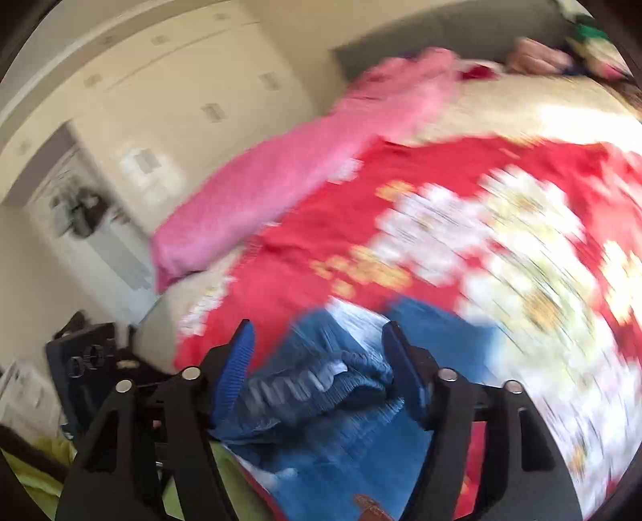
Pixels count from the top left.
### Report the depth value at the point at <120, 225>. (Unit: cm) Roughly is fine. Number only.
198

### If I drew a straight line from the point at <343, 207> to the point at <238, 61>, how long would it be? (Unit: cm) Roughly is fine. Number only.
264

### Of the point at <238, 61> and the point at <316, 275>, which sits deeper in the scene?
point at <238, 61>

